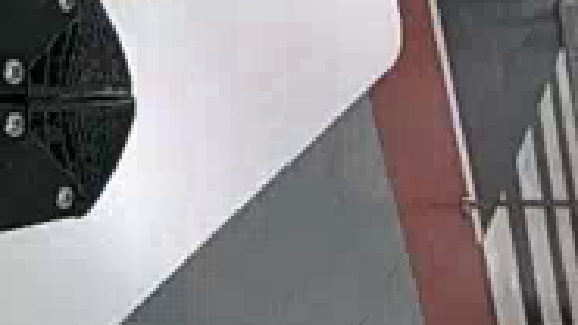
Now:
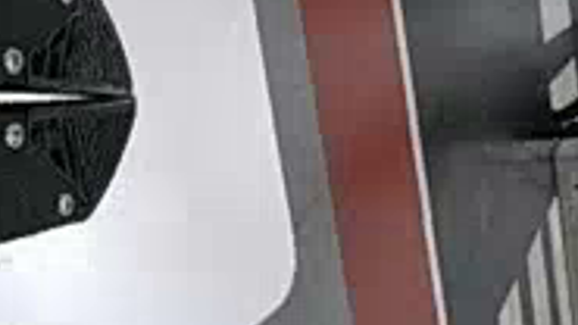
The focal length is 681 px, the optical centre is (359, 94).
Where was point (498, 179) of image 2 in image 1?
[508, 32]
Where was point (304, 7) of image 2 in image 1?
out of view
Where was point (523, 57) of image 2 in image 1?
out of view
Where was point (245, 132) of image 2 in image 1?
out of view
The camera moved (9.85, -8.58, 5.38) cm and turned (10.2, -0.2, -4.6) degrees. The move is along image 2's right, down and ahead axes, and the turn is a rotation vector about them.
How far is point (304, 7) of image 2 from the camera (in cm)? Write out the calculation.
Same point in image 1: out of view, so can't triangulate
Depth ≈ 240.8 cm
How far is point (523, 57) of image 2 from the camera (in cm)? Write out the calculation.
Same point in image 1: out of view, so can't triangulate
Depth ≈ 552.7 cm
